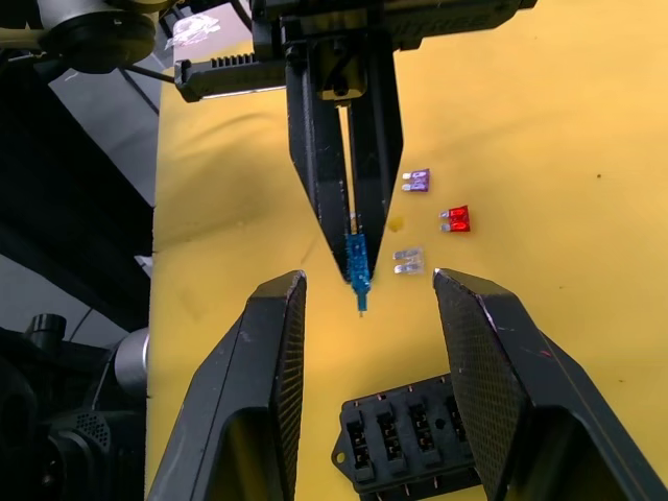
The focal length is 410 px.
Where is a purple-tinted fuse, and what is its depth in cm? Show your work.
Position in the image: (415, 182)
Edges: (403, 180), (429, 180)
Apparent span = 429 - 403 = 26 px
Actual span: about 1.8 cm
Depth = focal length * actual span / apparent span = 410 * 1.8 / 26 = 28.4 cm
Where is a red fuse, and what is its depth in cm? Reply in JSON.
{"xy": [456, 215], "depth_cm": 26.5}
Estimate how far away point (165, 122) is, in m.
0.393
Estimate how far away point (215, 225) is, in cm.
31.1
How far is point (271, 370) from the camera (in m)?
0.064
